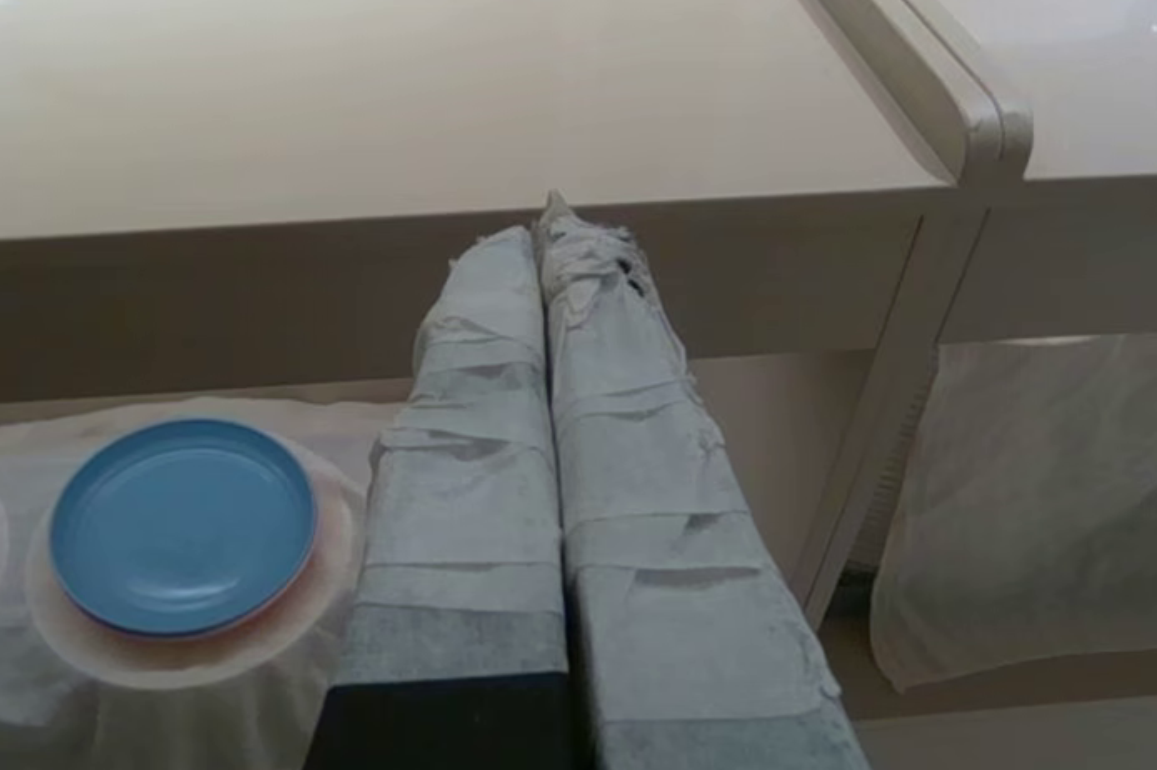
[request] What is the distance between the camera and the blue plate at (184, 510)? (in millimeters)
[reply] It's roughly 814 millimeters from the lens.
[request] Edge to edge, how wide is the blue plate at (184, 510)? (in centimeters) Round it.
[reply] Around 19 centimeters, I'd say.
